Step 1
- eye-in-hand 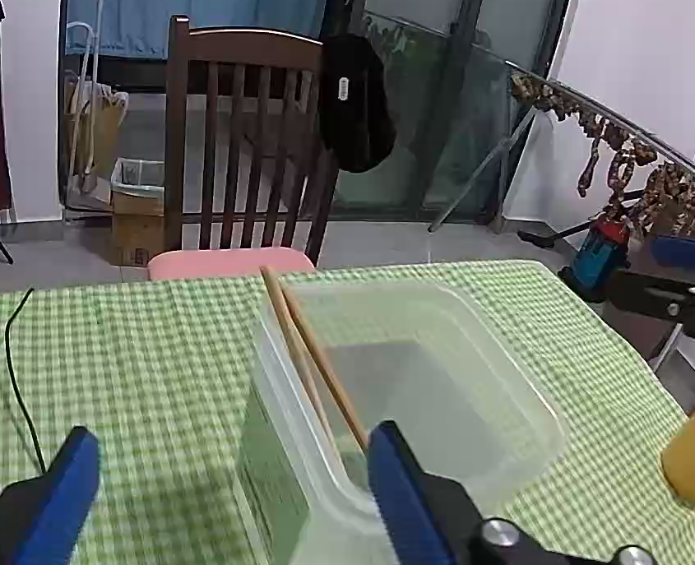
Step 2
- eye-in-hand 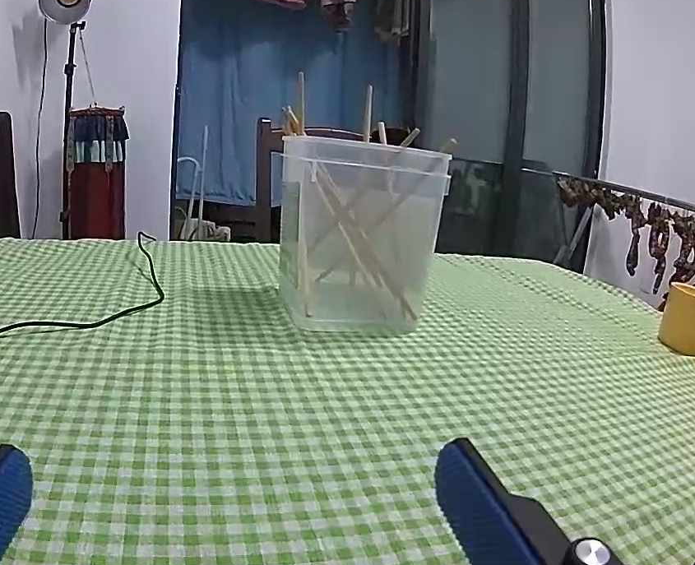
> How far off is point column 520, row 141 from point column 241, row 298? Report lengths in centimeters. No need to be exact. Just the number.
238
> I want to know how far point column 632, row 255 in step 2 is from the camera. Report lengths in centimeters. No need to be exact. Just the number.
201
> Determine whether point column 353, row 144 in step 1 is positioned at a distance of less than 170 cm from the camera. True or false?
true
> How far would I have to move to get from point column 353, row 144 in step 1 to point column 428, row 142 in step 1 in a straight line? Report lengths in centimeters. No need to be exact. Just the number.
147
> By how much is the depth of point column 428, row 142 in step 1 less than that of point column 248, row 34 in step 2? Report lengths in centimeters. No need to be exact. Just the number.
55
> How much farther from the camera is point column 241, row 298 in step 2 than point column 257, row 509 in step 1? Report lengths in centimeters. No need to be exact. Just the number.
23
